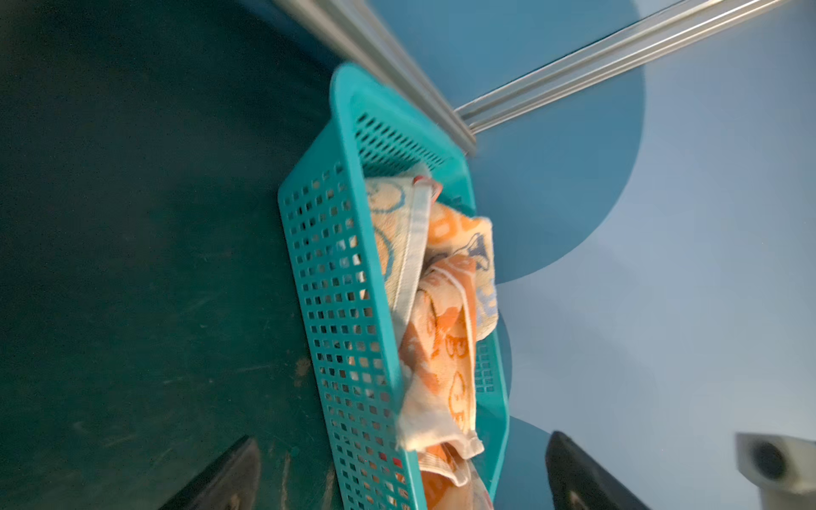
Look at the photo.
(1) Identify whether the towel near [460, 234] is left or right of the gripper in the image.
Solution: right
